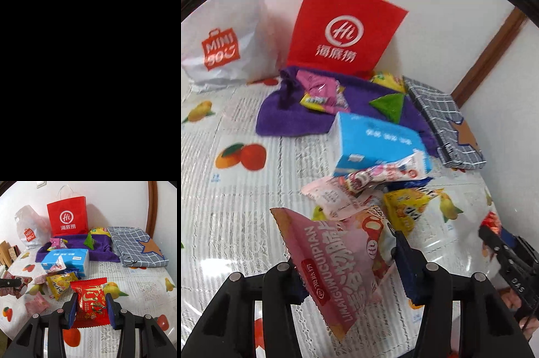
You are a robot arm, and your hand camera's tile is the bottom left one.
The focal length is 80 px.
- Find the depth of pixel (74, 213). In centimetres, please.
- 38.6 centimetres.
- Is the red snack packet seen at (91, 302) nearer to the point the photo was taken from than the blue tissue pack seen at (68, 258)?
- Yes.
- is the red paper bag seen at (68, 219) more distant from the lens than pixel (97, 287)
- Yes.
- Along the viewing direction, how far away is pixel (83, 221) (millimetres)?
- 417 millimetres.
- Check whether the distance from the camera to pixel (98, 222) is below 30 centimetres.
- No.
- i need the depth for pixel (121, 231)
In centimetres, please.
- 45.0 centimetres.
